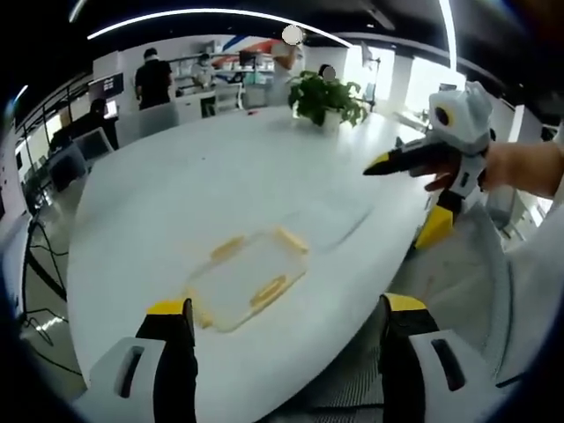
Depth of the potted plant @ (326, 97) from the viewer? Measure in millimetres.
671
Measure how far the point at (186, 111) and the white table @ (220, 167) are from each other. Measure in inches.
99.8
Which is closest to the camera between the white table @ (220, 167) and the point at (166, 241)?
point at (166, 241)
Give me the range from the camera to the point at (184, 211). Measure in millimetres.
357
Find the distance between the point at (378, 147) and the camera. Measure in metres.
0.753
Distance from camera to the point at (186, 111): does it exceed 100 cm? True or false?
true
